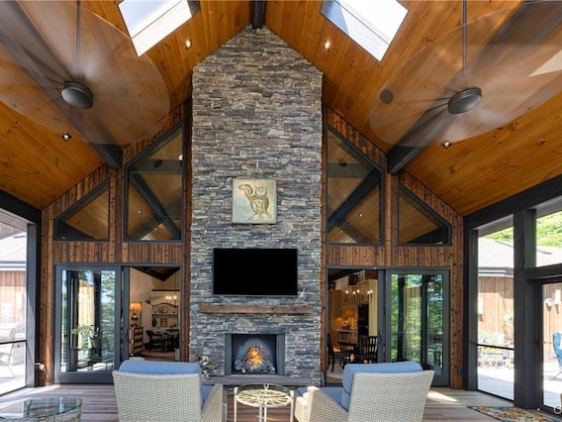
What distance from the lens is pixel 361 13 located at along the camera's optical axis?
23.2 ft

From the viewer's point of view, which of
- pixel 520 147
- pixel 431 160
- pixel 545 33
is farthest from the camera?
pixel 431 160

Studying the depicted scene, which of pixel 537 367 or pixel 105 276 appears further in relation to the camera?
pixel 105 276

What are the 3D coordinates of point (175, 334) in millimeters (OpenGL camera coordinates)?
(-3103, -3628, -16291)

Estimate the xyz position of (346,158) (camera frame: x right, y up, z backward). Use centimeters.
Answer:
(117, 92, -984)

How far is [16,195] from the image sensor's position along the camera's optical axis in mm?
8417

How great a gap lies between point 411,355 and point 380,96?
233 inches

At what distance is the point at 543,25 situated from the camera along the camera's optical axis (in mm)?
3906

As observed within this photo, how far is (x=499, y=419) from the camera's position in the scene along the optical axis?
6859mm

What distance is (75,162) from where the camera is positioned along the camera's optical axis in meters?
8.75

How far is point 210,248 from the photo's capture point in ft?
29.2

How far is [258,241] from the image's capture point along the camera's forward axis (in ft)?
29.3

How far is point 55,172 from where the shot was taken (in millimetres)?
8561

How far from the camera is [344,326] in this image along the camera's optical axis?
1483 cm

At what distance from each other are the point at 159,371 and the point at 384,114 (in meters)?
3.03

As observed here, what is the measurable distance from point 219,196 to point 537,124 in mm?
4851

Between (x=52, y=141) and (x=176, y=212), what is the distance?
8.55 ft

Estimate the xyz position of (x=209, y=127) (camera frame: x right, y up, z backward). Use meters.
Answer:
(-1.18, 1.37, -9.08)

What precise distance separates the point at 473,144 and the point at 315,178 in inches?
105

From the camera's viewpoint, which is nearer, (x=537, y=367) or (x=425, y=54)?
(x=425, y=54)

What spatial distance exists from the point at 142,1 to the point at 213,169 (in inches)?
117

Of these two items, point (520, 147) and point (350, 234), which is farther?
point (350, 234)

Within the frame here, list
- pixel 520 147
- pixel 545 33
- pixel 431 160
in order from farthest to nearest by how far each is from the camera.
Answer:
pixel 431 160 > pixel 520 147 > pixel 545 33
